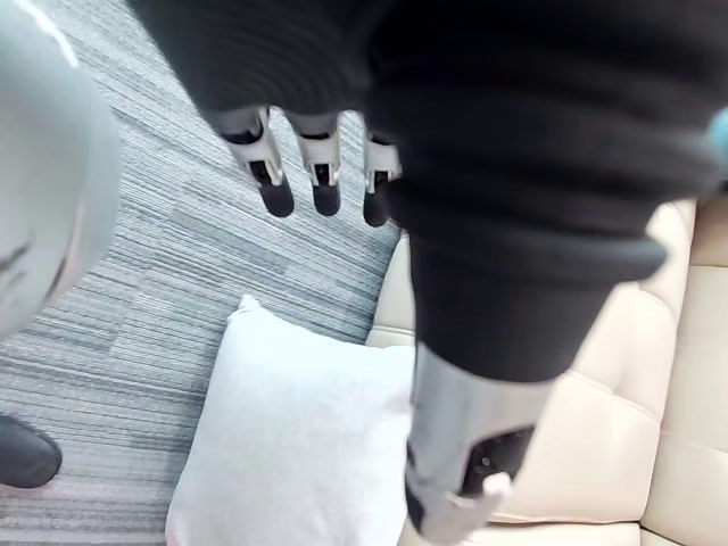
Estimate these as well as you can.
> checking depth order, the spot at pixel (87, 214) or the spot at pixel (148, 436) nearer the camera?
spot at pixel (87, 214)
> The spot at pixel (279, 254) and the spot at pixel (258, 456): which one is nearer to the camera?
spot at pixel (258, 456)
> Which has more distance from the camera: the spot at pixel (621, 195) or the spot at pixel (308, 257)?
spot at pixel (308, 257)
